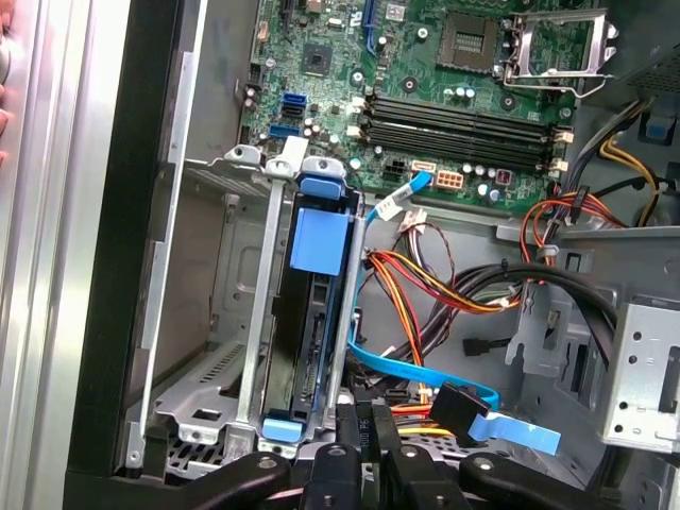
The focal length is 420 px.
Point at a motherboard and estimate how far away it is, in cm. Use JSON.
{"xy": [393, 89], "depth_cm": 31.6}
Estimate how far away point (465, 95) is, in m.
0.310
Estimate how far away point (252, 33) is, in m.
0.314
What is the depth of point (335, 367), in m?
0.192
